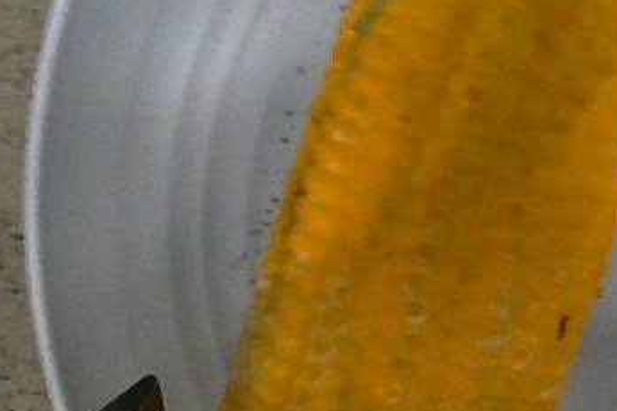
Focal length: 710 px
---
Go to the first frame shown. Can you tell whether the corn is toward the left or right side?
right
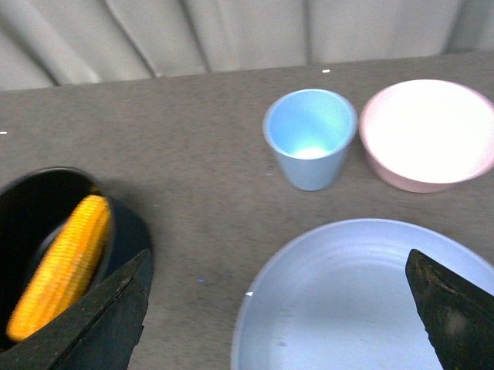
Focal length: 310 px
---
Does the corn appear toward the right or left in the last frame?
left
